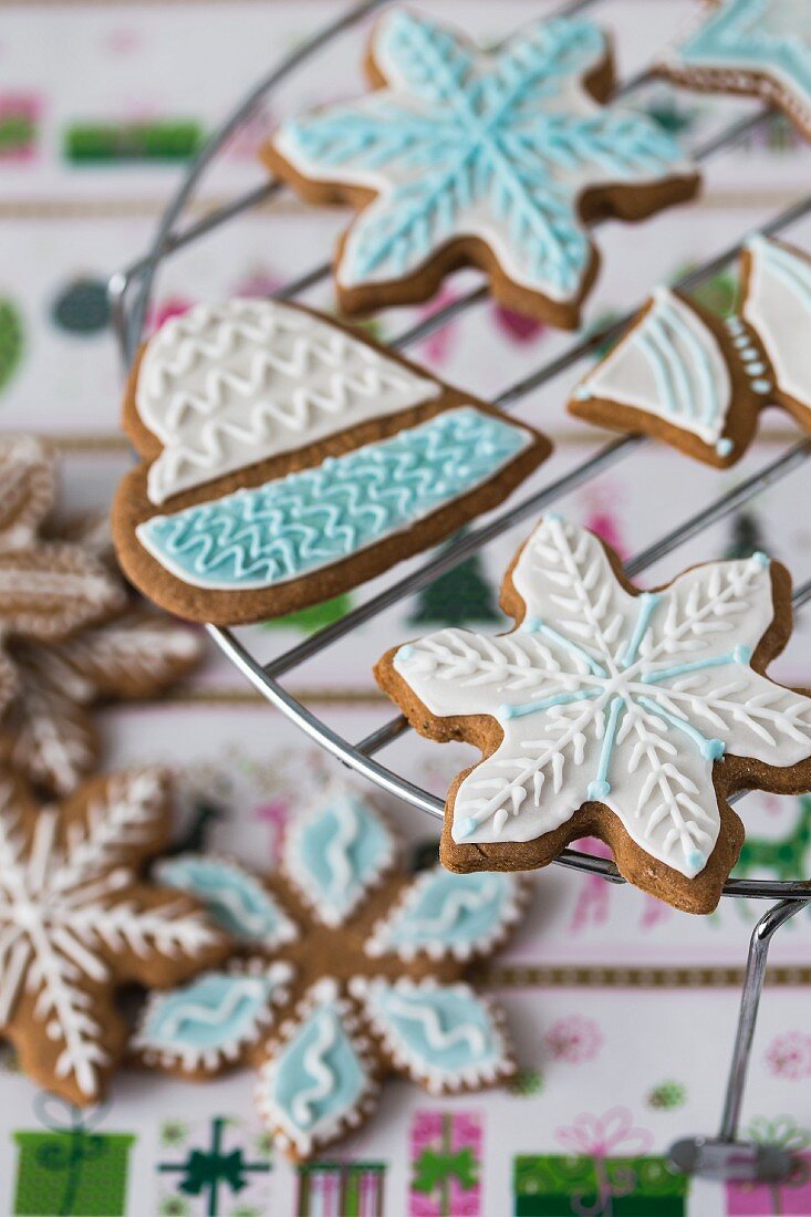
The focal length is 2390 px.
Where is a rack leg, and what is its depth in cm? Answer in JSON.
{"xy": [726, 1141], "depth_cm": 44.4}
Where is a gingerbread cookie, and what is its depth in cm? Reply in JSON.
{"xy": [481, 166], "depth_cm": 45.2}
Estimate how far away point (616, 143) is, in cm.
45.6
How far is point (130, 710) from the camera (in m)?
0.502
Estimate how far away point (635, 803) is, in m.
0.380
